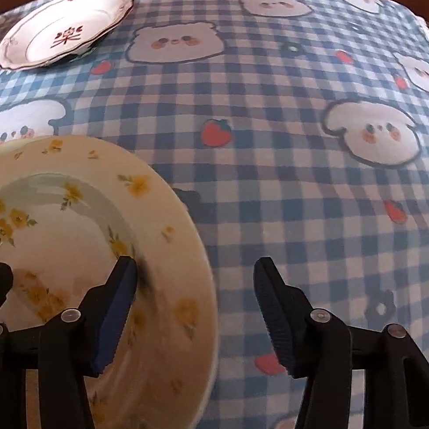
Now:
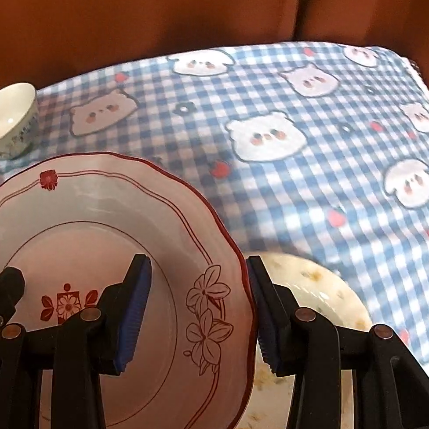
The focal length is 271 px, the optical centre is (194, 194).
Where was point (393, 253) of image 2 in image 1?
[302, 211]
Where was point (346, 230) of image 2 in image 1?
[225, 153]
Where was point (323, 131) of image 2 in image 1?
[255, 44]
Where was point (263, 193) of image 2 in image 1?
[130, 92]
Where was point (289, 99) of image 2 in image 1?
[230, 14]
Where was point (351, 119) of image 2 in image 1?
[308, 43]
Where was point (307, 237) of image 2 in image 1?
[160, 146]
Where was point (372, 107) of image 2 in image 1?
[348, 40]
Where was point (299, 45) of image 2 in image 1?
out of view
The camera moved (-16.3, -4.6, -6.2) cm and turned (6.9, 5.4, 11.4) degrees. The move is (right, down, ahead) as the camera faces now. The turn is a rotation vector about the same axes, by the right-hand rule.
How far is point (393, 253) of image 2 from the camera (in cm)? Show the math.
Same point in image 1: (302, 211)
Lens distortion: too large to triangulate
Depth by eye ~ 23.7 cm
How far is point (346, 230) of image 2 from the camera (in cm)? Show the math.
Same point in image 1: (225, 153)
Lens distortion: too large to triangulate
Depth by eye ~ 25.7 cm
